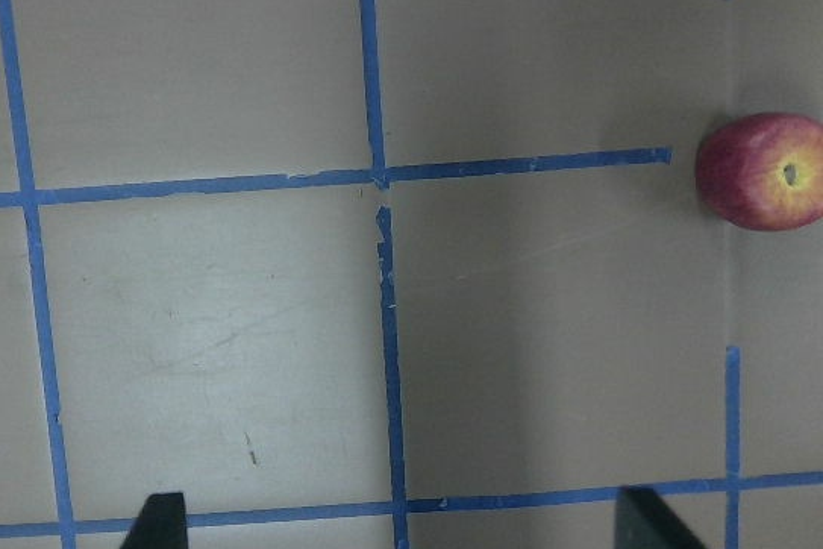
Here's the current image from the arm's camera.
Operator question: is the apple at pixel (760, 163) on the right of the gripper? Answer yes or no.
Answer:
yes
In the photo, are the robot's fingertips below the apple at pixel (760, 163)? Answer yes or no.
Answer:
yes
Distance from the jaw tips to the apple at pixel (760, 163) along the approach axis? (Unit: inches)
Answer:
10.6
